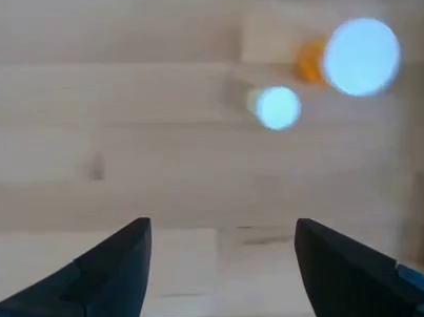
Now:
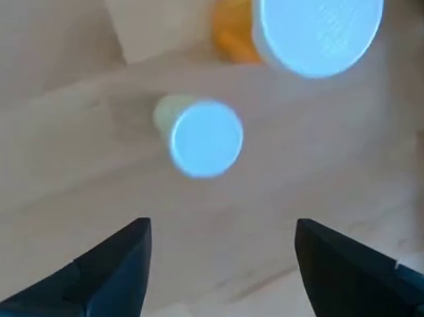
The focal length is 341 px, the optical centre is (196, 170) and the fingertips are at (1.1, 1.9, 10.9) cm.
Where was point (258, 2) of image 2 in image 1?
[329, 38]
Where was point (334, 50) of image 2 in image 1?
[361, 78]
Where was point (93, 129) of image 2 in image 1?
[205, 93]
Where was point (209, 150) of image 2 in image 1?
[279, 111]
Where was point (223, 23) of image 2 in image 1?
[304, 56]
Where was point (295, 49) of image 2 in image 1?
[342, 71]
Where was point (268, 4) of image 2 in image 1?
[335, 43]
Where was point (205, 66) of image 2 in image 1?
[287, 78]
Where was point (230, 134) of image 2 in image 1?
[292, 109]
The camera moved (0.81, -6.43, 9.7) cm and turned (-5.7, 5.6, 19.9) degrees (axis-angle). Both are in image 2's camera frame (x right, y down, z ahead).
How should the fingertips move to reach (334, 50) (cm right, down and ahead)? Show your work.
In image 1: (361, 78)
Lens distortion: small
With the camera's turn undone = (361, 78) rotated by (5.7, -5.6, -19.9) degrees = (281, -1)
Shift in x = 281 - 334 = -53 px
Pixels from centre = 281 - 196 = 85 px
Depth = (focal length × move right - pixels from centre × move ahead) / shift = (341 × 0.81 - 85 × 9.7) / (-53) = (276.21 - 824.5) / (-53) = -548.29 / (-53) = 10.3 cm
Right of the camera = (x - centre x) × depth / focal length = (334 - 196) × 10.3 / 341 = 4.2 cm
Down from the camera = (y - centre y) × depth / focal length = (50 - 170) × 10.3 / 341 = -3.6 cm
From the fingertips = (right, down, depth) - fingertips = (4.2, -3.6, 10.3) - (1.1, 1.9, 10.9) = (3.1, -5.5, -0.6) cm
Is that point where the fingertips would close? no
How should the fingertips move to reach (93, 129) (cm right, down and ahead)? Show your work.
In image 1: (205, 93)
Lens distortion: small
With the camera's turn undone = (205, 93) rotated by (5.7, -5.6, -19.9) degrees = (138, 64)
Shift in y = 64 - 129 = -65 px
Pixels from centre = 64 - 170 = -106 px
Depth = (focal length × move down - pixels from centre × move ahead) / shift = (341 × (-6.43) - (-106) × 9.7) / (-65) = (-2192.63 - (-1028.2)) / (-65) = -1164.43 / (-65) = 17.9 cm
Right of the camera = (x - centre x) × depth / focal length = (93 - 196) × 17.9 / 341 = -5.4 cm
Down from the camera = (y - centre y) × depth / focal length = (129 - 170) × 17.9 / 341 = -2.2 cm
From the fingertips = (right, down, depth) - fingertips = (-5.4, -2.2, 17.9) - (1.1, 1.9, 10.9) = (-6.5, -4.1, 7.0) cm
Is that point where the fingertips would close? no
